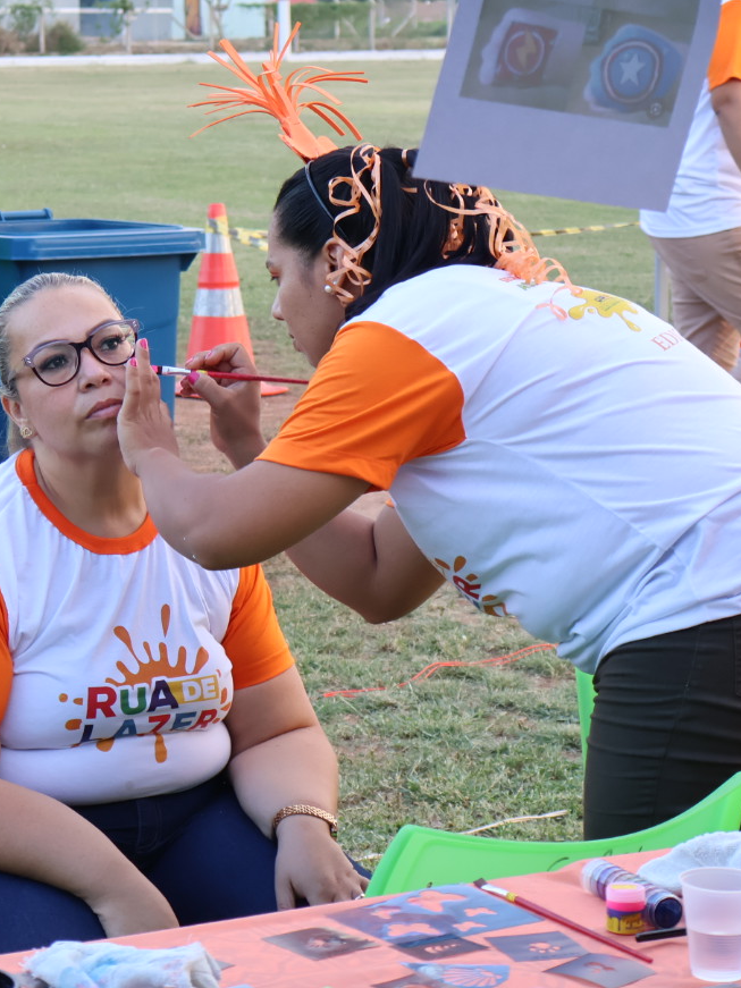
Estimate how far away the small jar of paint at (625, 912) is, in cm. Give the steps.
Endpoints: (625, 881), (625, 935)
Physical size ≈ 5.4 cm
Size in pixels = 935 - 881 = 54 px
Focal length ≈ 1830 px
Distance from the camera = focal length × physical size / size in pixels = 1830 × 5.4 / 54 = 183.0 cm
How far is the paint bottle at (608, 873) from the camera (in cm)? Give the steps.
Endpoints: (581, 870), (681, 920)
Physical size ≈ 11.4 cm
Size in pixels = √((681 - 581)² + (920 - 870)²) = 112 px
Distance from the camera = focal length × physical size / size in pixels = 1830 × 11.4 / 112 = 186.3 cm
